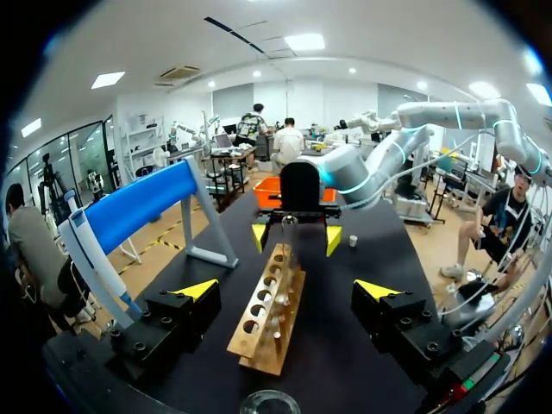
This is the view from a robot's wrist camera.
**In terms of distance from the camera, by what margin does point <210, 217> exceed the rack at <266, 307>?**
0.13 m

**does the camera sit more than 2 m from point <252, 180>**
yes

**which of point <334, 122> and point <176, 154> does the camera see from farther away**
point <334, 122>

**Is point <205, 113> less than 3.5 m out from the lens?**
yes

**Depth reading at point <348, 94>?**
4.06 m

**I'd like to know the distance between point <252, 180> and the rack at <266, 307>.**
3.34 m

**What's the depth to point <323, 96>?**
4.25 m

